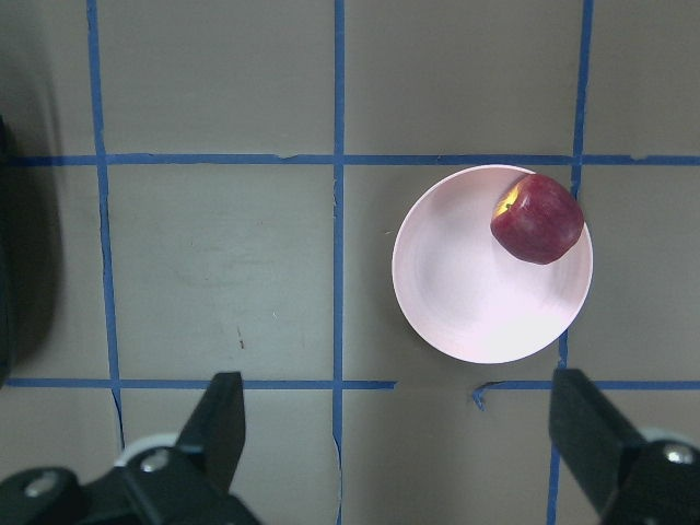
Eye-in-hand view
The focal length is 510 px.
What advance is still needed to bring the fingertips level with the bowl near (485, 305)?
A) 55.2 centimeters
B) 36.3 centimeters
B)
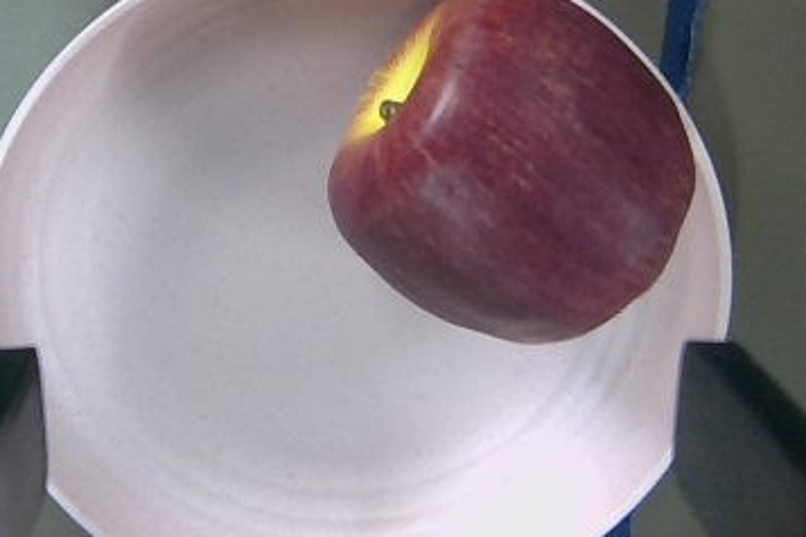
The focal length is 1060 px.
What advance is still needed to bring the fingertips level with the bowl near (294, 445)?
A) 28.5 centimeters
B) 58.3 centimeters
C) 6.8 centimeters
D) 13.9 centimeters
D)
